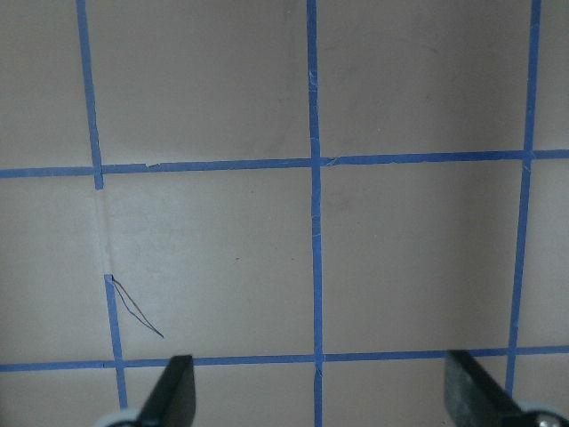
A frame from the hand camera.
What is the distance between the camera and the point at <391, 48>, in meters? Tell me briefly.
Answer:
Along the camera's viewing axis, the point at <391, 48> is 0.443m out.
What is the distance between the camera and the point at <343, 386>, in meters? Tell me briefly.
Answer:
Along the camera's viewing axis, the point at <343, 386> is 0.518m out.
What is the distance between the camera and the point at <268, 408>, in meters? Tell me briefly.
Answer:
Along the camera's viewing axis, the point at <268, 408> is 0.523m out.
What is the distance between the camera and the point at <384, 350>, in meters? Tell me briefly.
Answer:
Along the camera's viewing axis, the point at <384, 350> is 0.509m out.
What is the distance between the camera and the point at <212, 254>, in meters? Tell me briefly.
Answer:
Along the camera's viewing axis, the point at <212, 254> is 0.486m out.
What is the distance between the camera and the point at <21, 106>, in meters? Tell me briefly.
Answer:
Along the camera's viewing axis, the point at <21, 106> is 0.453m out.
